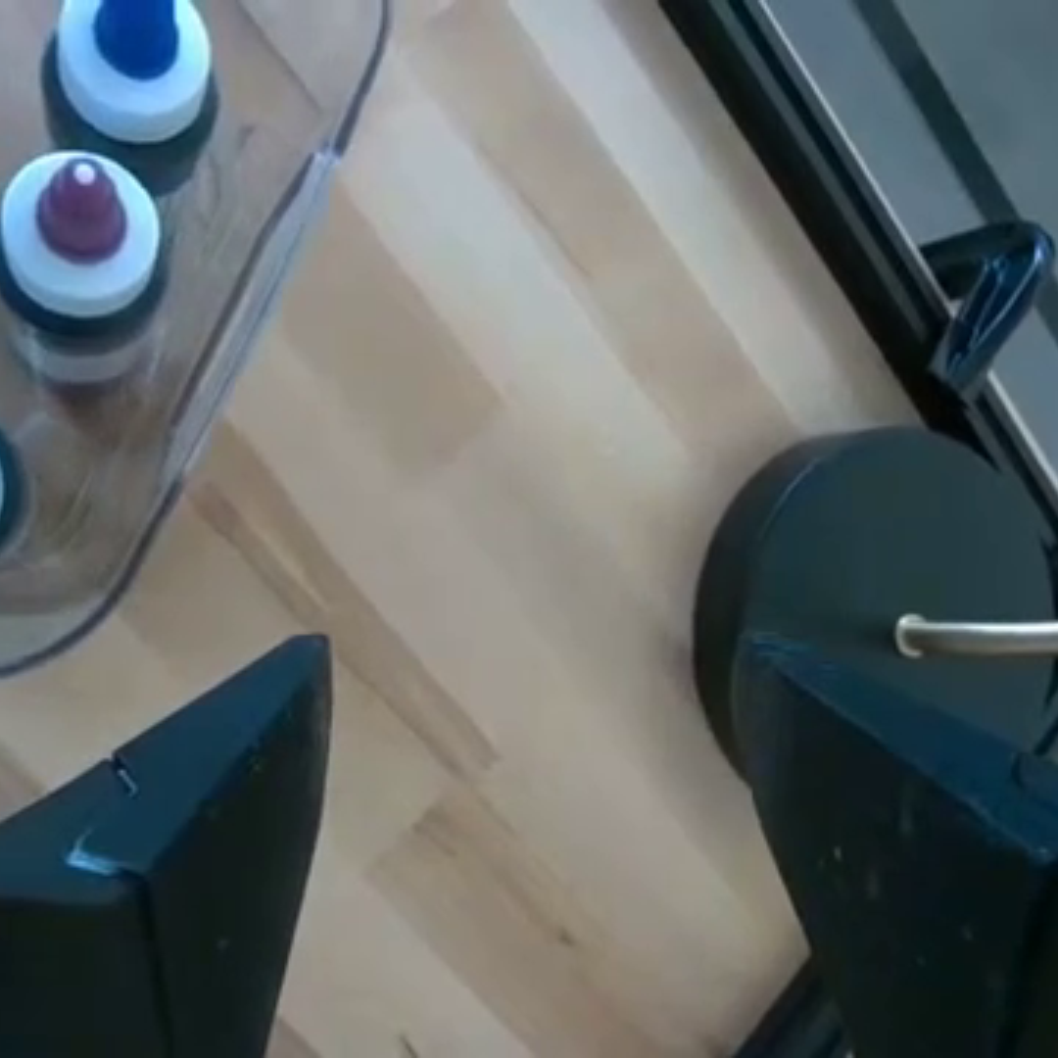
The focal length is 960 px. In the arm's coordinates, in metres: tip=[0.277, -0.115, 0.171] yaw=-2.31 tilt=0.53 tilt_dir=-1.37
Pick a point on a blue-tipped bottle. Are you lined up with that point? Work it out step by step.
Blue-tipped bottle: pixel (127, 69)
Where the gripper would land: (298, 621)
Gap right in the image ~ -0.050 m
Gap up in the image ~ 0.107 m
Image right, in the arm's axes = (cos(yaw), sin(yaw)) = (cos(-2.31), sin(-2.31)) = (-0.674, -0.739)
Image up, in the arm's axes = (-sin(yaw), cos(yaw)) = (0.739, -0.674)
Move = gap right * image right + gap up * image up = -0.050 * (-0.674, -0.739) + 0.107 * (0.739, -0.674) = (0.113, -0.035) m
New position = tip + move = (0.277, -0.115) + (0.113, -0.035) = (0.390, -0.150) m
Distance to move = sqrt(0.113**2 + (-0.035)**2) = 0.118 m
Lined up (within 0.02 m)? 0.118 >= 0.02, so no
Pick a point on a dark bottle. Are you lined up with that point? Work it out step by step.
Dark bottle: pixel (74, 245)
Where the gripper would land: (298, 621)
Gap right in the image ~ -0.058 m
Gap up in the image ~ 0.071 m
Image right, in the arm's axes = (cos(yaw), sin(yaw)) = (cos(-2.31), sin(-2.31)) = (-0.674, -0.739)
Image up, in the arm's axes = (-sin(yaw), cos(yaw)) = (0.739, -0.674)
Move = gap right * image right + gap up * image up = -0.058 * (-0.674, -0.739) + 0.071 * (0.739, -0.674) = (0.092, -0.005) m
New position = tip + move = (0.277, -0.115) + (0.092, -0.005) = (0.369, -0.120) m
Distance to move = sqrt(0.092**2 + (-0.005)**2) = 0.092 m
Lined up (within 0.02 m)? 0.092 >= 0.02, so no
